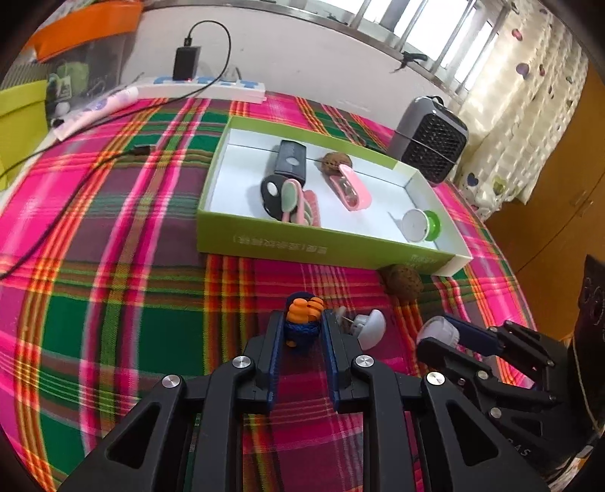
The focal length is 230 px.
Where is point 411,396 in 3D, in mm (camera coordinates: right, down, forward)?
(38, 48, 63)

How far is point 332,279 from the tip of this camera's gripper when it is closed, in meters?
0.040

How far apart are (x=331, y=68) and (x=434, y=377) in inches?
24.22

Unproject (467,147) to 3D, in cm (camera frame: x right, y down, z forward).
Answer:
(55.0, -36.5, 56.7)

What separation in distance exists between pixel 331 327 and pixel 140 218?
145 mm

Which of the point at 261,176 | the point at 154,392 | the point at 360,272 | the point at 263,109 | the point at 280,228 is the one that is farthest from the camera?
the point at 263,109

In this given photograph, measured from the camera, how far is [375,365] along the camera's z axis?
7.5 cm

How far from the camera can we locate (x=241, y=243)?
132 mm

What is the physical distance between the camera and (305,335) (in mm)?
112

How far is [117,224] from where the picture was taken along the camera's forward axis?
125 mm

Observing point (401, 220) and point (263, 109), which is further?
point (263, 109)

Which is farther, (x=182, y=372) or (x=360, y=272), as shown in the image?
(x=360, y=272)

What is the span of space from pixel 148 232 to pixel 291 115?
310 mm

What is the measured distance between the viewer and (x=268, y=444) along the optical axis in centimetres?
8.6

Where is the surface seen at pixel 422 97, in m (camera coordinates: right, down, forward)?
(0.168, -0.224, 0.238)

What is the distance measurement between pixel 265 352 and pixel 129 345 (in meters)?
0.077

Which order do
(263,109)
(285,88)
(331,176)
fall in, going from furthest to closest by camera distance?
(285,88)
(263,109)
(331,176)

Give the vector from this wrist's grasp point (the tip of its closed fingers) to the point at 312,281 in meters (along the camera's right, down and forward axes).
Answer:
(0.007, -0.019, 0.021)

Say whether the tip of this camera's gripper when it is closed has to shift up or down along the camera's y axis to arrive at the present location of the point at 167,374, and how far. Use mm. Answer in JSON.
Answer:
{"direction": "down", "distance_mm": 23}

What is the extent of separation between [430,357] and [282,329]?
9.5 cm

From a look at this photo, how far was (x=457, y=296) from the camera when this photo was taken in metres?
0.197

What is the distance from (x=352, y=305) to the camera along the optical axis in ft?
0.495

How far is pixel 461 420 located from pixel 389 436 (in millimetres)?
28

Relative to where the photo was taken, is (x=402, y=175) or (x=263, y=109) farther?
(x=263, y=109)

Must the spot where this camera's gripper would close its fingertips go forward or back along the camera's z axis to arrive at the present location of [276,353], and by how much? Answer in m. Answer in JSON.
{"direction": "back", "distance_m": 0.047}

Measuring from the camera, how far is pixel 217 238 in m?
0.127

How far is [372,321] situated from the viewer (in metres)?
0.122
